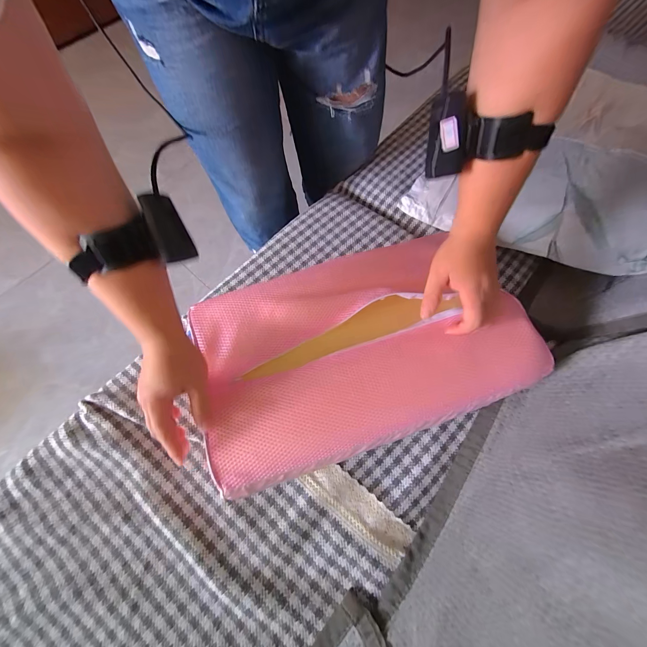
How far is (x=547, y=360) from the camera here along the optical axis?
0.375 meters

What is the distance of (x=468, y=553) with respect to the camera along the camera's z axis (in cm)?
31.5

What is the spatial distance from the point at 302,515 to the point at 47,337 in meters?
1.184

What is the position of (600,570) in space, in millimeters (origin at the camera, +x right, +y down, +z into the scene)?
(222, 198, 221)

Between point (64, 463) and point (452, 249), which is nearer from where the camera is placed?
point (452, 249)

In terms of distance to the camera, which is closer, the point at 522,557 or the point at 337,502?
the point at 522,557

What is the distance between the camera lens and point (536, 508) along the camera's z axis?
29.4cm

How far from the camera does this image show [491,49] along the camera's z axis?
237 millimetres

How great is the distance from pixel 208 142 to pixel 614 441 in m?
0.648

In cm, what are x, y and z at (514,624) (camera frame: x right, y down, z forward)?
(16.9, 26.6, 24.4)

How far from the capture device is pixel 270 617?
35.0 centimetres

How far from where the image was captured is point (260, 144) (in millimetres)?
463

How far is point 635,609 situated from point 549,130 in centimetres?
39.1

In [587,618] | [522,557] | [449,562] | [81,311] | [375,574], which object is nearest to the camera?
[587,618]

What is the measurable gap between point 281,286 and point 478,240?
0.890 ft

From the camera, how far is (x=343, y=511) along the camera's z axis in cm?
38.9

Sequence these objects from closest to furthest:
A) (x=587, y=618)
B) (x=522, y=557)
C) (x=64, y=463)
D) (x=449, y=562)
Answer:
(x=587, y=618)
(x=522, y=557)
(x=449, y=562)
(x=64, y=463)

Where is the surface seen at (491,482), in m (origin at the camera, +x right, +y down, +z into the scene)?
(0.222, 0.209, 0.363)

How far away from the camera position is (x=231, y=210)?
56.6 centimetres

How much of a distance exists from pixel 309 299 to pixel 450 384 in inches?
9.11

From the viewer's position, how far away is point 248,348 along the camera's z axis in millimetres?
399

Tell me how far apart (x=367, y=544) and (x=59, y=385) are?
1110 millimetres
